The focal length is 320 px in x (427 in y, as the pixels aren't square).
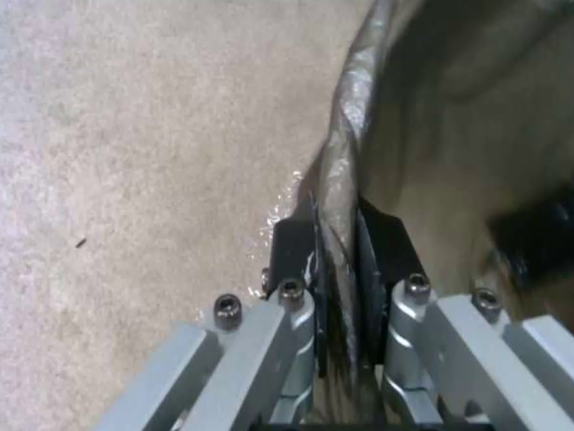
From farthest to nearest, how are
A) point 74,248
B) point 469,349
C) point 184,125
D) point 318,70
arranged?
point 318,70 > point 184,125 > point 74,248 > point 469,349

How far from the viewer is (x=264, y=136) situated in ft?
1.31

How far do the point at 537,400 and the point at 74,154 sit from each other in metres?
0.43

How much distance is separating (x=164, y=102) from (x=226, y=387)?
0.38 metres

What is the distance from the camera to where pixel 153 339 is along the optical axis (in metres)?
0.31

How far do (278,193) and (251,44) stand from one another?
0.570 ft

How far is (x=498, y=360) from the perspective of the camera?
6.9 cm

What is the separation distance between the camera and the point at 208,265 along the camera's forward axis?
340 mm

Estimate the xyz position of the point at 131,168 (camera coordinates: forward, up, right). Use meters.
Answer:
(0.370, 0.040, -0.178)

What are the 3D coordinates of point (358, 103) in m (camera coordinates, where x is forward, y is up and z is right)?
(0.134, 0.035, 0.030)

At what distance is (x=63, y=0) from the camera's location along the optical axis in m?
0.44

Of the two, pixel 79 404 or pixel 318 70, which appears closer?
pixel 79 404

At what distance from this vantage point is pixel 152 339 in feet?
1.03

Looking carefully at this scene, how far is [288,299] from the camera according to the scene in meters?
0.10

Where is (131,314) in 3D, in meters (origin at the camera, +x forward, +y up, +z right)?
(0.319, -0.074, -0.154)

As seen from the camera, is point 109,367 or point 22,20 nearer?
point 109,367

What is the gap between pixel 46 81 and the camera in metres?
0.40

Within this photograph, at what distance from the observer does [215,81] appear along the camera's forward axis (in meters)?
0.42

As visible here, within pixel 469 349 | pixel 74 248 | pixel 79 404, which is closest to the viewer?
pixel 469 349

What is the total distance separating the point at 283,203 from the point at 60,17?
0.36m

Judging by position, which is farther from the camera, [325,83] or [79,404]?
[325,83]

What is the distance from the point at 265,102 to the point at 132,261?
212 millimetres

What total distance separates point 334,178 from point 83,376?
0.30 metres
